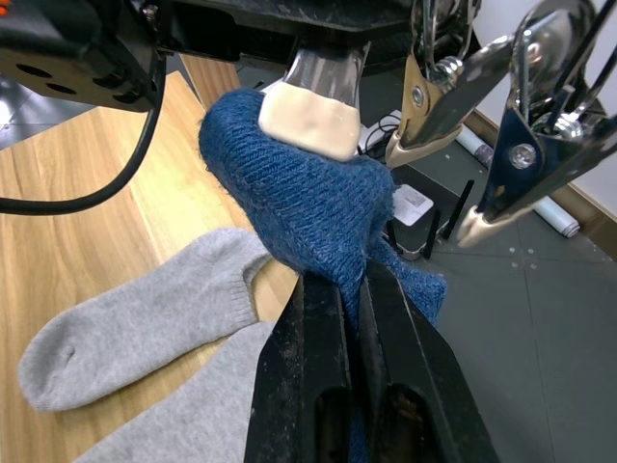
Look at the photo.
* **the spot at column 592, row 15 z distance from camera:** 8.8 centimetres
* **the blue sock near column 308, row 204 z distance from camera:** 8.8 centimetres
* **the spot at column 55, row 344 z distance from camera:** 26.5 centimetres
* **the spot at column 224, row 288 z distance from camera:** 27.7 centimetres
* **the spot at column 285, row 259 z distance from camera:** 9.8 centimetres
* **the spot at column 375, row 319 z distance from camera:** 6.9 centimetres
